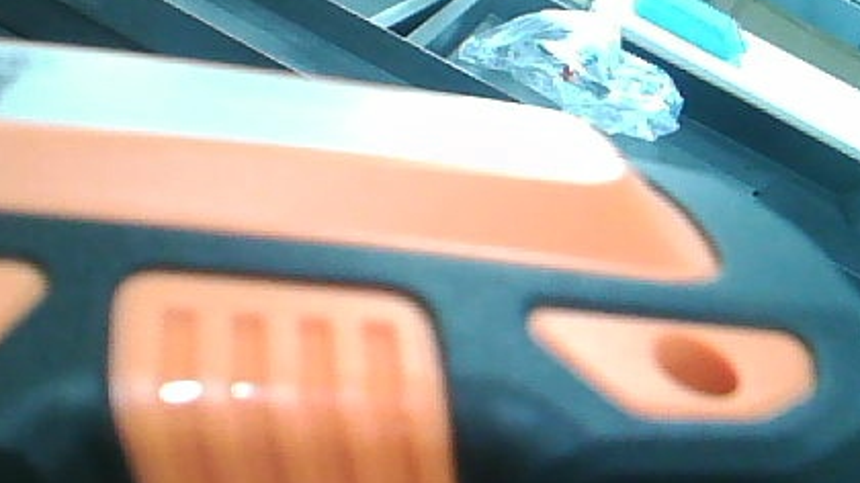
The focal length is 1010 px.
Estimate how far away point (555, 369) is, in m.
0.061
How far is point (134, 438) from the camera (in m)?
0.057
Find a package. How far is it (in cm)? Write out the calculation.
Pixel: (568, 54)
Edge pixels: (504, 24), (678, 110)
Apparent span = sqrt((678 - 504)^2 + (110 - 24)^2) = 194 px
Actual span ≈ 28.4 cm
Depth = focal length * actual span / apparent span = 1010 * 28.4 / 194 = 147.9 cm
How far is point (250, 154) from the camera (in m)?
0.077
